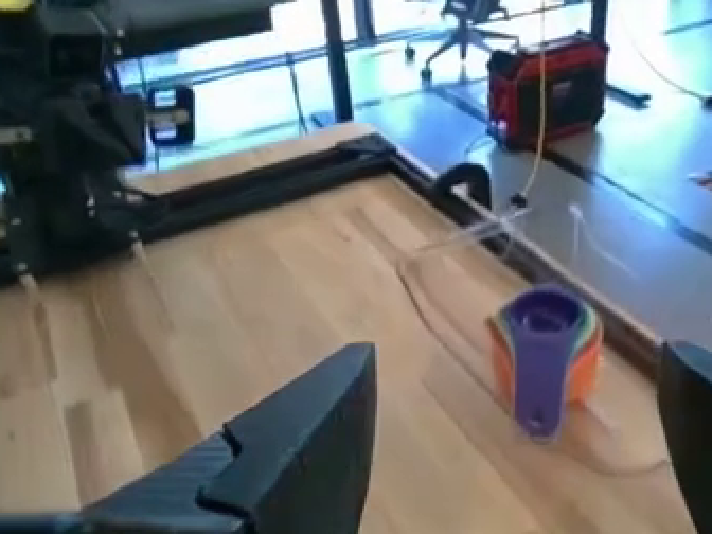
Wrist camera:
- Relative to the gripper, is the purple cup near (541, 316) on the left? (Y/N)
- N
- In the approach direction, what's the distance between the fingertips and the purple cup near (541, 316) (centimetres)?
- 37.4 centimetres in the pointing direction.
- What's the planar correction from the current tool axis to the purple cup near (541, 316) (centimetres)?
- Go 5.1 centimetres right and 17.2 centimetres down.
